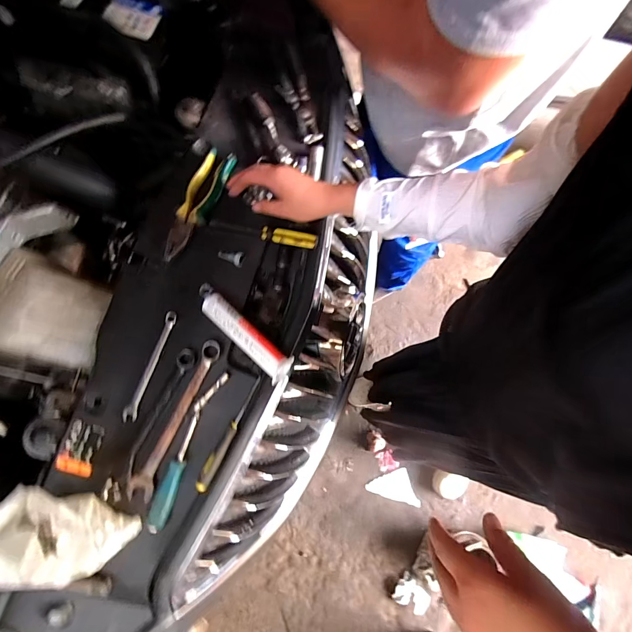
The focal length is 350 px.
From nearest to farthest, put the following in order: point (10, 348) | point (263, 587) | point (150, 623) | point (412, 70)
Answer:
point (412, 70) → point (150, 623) → point (10, 348) → point (263, 587)

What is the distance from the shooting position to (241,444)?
0.477 metres

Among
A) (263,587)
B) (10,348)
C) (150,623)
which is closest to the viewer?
(150,623)

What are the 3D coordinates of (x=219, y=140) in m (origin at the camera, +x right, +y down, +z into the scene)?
(-0.157, -0.287, 0.572)

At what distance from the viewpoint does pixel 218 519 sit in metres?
0.489

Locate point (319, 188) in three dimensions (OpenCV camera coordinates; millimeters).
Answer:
(4, -174, 476)

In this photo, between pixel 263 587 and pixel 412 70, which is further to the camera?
pixel 263 587

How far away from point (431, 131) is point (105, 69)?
0.594 metres

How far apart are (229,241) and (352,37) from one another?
0.963 feet

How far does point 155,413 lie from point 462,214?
471mm

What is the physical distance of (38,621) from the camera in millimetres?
427

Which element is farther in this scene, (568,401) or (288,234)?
(288,234)

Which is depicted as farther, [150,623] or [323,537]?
[323,537]

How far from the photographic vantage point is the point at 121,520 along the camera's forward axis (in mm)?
444

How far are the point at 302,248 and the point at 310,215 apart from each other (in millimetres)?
55

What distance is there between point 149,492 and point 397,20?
1.998 feet

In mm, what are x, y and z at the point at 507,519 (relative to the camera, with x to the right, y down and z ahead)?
(678, 721, 1242)

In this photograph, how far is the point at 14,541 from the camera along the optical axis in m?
0.339

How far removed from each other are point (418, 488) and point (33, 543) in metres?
1.242

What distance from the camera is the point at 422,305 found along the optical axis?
1449 mm

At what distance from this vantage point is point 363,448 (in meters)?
1.338

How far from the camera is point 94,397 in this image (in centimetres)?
48.7

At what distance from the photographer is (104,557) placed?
41.6 cm
